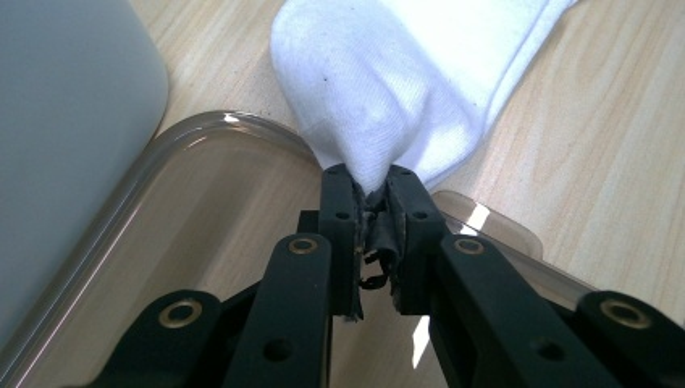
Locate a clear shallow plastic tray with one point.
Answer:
(146, 235)

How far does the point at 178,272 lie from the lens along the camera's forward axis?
12.1cm

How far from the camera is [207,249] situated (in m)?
0.123

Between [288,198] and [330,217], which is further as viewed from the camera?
[288,198]

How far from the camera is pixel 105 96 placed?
99 mm

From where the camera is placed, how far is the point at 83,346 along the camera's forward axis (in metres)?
0.115

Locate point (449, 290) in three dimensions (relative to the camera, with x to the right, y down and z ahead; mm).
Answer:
(20, 18, 67)

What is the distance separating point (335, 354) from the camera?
117 millimetres

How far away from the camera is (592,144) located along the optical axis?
0.448 feet

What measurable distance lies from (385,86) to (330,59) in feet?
0.054

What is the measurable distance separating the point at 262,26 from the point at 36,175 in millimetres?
95

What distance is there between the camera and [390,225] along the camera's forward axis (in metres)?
0.089

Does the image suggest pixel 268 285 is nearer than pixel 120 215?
Yes

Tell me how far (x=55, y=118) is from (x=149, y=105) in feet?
0.122

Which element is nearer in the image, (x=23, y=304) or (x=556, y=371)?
(x=556, y=371)

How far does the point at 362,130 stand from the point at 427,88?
2.9cm

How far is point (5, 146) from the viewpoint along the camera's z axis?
78mm

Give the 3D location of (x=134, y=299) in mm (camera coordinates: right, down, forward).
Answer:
(-71, 36, 119)
